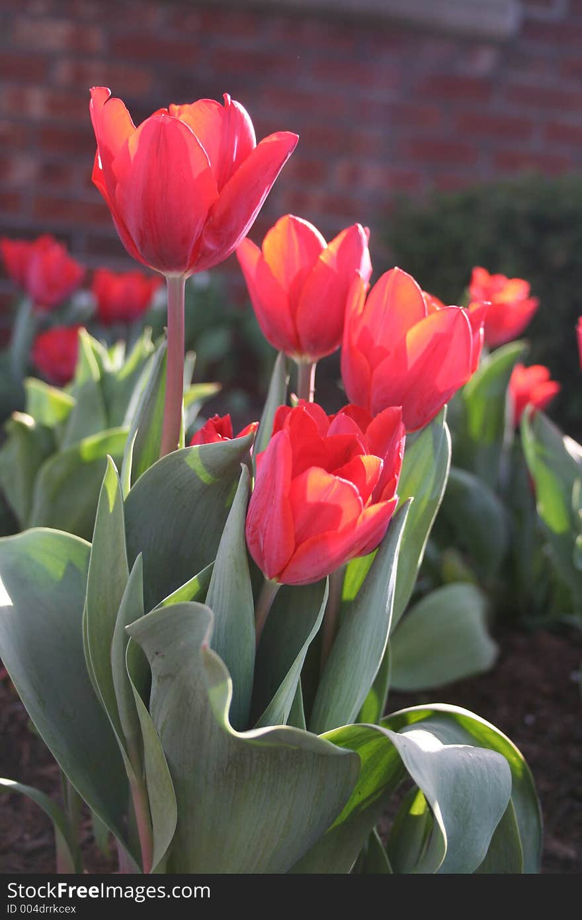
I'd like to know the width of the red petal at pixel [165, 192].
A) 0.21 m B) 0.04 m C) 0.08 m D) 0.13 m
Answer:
B
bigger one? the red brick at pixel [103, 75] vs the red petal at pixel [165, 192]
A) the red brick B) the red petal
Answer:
A
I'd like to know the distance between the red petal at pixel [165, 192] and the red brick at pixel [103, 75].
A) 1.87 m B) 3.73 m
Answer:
A
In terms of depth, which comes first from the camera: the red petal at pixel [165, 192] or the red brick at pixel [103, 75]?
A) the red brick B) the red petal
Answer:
B
